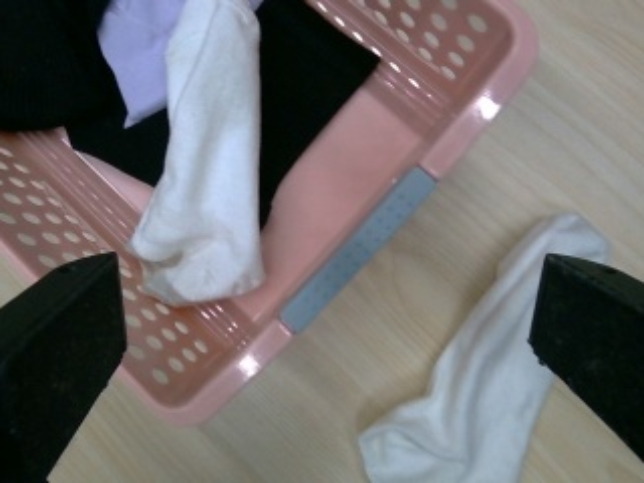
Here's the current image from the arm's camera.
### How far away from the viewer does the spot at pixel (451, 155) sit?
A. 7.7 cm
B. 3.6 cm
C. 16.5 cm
C

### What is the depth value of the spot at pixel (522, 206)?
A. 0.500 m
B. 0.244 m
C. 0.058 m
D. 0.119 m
B

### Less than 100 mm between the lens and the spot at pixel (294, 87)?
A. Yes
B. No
B

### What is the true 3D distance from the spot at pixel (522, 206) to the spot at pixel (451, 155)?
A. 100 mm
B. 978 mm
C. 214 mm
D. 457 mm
A

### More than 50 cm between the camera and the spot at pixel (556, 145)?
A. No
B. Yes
A

